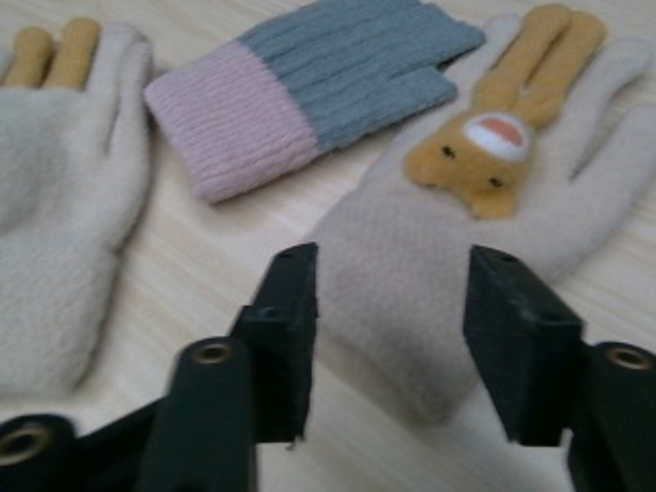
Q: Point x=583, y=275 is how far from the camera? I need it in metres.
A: 0.156
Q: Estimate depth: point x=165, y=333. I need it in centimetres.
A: 15.8
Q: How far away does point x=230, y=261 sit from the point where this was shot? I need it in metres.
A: 0.171
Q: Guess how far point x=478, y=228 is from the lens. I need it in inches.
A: 5.9
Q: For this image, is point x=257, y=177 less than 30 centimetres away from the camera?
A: Yes
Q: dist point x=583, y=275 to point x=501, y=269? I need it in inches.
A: 3.6
